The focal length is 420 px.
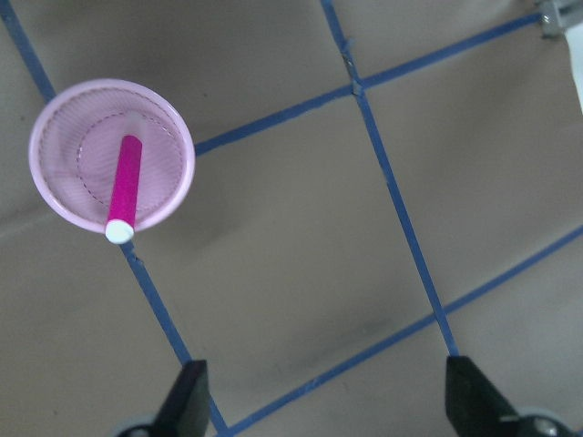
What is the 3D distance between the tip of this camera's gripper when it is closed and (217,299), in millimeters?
225

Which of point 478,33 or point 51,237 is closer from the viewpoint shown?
point 51,237

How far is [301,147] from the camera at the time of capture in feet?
1.24

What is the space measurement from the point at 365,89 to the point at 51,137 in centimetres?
25.9

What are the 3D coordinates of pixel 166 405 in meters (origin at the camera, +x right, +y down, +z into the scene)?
(-0.035, 0.052, 0.118)

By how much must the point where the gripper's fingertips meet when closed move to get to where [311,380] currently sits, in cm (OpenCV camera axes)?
(0.5, 9.6, 24.2)

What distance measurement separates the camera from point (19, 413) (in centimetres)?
33.8

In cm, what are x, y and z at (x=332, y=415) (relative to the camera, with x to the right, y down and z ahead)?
(3.8, 19.2, 41.2)

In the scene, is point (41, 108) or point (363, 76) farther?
point (363, 76)

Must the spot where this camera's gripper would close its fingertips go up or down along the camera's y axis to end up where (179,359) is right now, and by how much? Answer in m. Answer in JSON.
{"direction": "down", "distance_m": 0.065}

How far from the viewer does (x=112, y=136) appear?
33.0cm

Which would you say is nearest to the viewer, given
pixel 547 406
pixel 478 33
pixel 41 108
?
pixel 41 108

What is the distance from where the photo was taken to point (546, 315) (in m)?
0.47

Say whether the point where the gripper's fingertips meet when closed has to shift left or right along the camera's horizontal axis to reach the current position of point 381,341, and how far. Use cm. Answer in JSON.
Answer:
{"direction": "right", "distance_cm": 7.5}

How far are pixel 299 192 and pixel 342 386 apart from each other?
194mm

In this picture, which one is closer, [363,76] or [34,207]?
[34,207]

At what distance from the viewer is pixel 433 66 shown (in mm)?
402

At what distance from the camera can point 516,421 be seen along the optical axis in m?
0.11

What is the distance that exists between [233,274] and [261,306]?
0.130 ft

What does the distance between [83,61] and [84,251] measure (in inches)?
5.83

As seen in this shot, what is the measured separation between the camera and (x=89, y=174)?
0.33 meters

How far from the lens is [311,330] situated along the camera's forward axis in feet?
1.30

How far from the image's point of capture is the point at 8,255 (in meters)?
0.33

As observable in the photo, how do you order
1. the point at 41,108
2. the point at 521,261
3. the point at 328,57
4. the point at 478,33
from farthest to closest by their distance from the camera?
1. the point at 521,261
2. the point at 478,33
3. the point at 328,57
4. the point at 41,108

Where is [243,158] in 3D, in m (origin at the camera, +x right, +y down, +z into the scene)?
(-0.043, -0.051, 0.364)

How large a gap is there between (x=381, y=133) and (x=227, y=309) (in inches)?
8.41

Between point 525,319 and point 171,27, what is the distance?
0.46 metres
